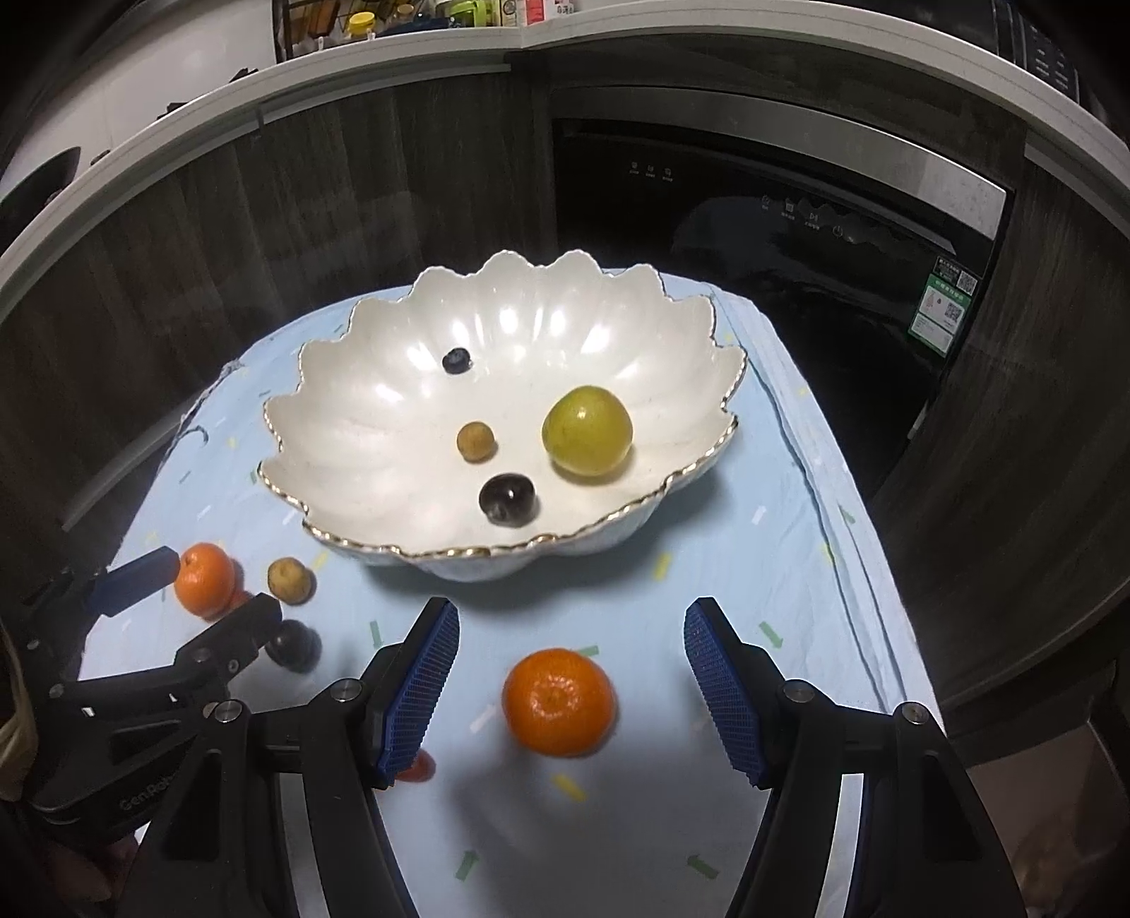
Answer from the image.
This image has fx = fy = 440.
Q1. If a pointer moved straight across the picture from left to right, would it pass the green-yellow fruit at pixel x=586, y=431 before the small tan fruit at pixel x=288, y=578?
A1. No

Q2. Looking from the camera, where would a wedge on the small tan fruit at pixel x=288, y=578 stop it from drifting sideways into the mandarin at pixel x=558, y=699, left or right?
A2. Right

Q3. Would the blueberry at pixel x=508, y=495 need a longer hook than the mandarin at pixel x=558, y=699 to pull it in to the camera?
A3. Yes

